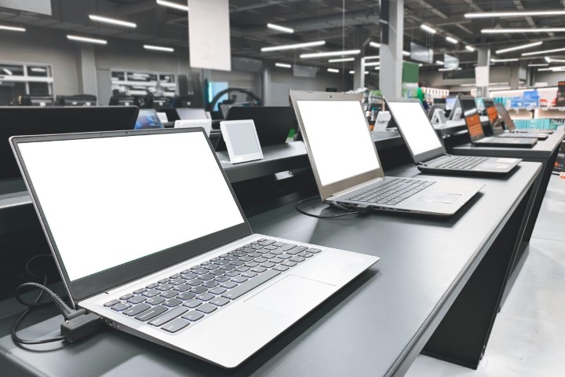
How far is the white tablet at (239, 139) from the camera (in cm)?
108.2
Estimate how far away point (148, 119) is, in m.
2.467
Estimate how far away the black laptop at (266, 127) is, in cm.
145.7
